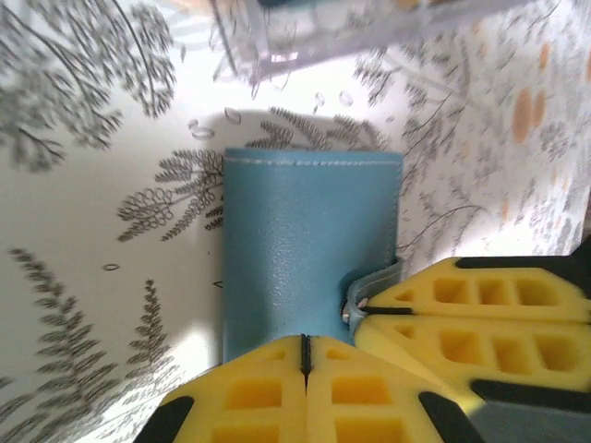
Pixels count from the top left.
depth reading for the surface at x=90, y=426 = 86 mm.
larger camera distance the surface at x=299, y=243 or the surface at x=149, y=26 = The surface at x=299, y=243.
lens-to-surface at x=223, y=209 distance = 101 mm.
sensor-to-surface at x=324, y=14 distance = 114 mm.
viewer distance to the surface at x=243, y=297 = 98 mm.
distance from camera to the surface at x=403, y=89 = 151 mm.
